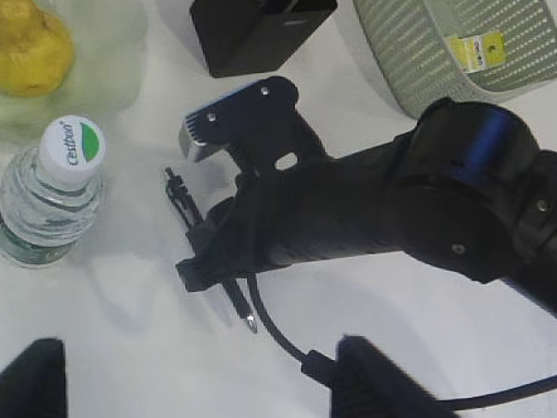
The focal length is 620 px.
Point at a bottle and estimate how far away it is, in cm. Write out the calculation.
Position in the image: (51, 192)
Endpoints: (13, 158), (90, 225)
Apparent span = √((90 − 13)² + (225 − 158)²) = 102 px
Real span ≈ 6.0 cm
Depth = focal length × real span ÷ apparent span = 620 × 6.0 ÷ 102 = 36.5 cm
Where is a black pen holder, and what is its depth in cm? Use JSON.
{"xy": [246, 38], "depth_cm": 50.8}
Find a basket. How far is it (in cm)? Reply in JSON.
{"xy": [479, 0], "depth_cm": 67.6}
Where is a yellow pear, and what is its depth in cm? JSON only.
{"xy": [19, 49], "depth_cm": 44.2}
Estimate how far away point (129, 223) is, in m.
0.500
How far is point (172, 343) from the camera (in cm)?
48.4
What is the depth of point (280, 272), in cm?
53.7
